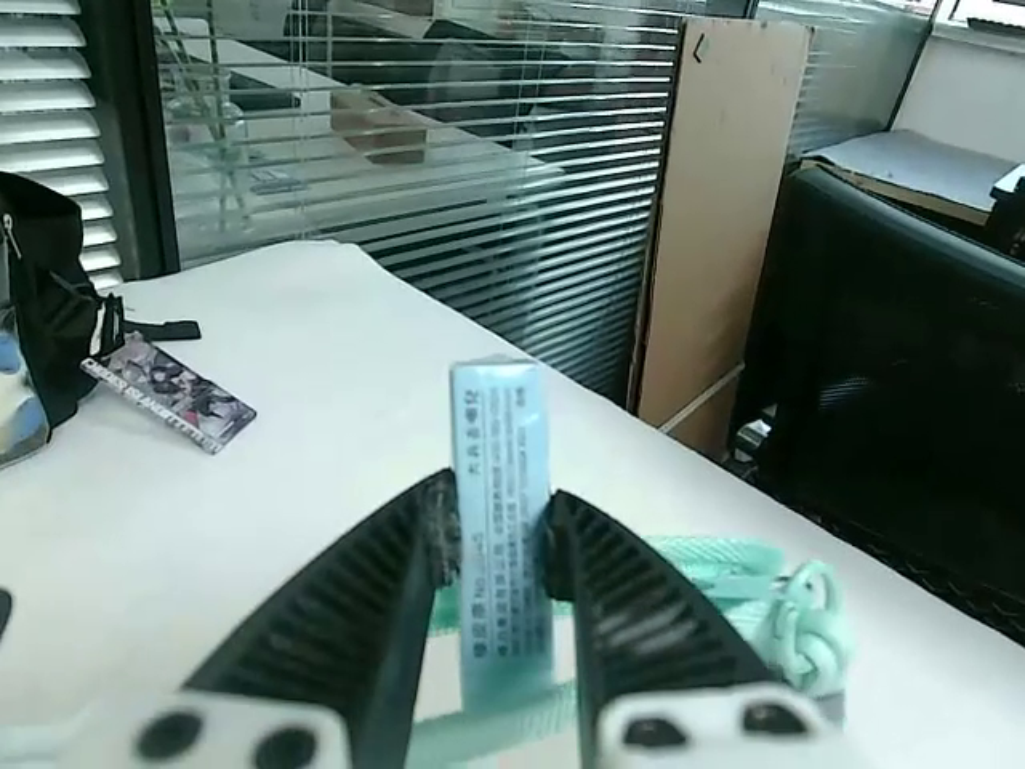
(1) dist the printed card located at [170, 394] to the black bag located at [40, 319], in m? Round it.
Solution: 0.09 metres
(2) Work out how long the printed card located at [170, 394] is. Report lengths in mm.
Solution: 92 millimetres
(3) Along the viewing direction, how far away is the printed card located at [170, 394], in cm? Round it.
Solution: 47 centimetres
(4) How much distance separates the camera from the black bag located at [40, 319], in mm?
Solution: 412 millimetres
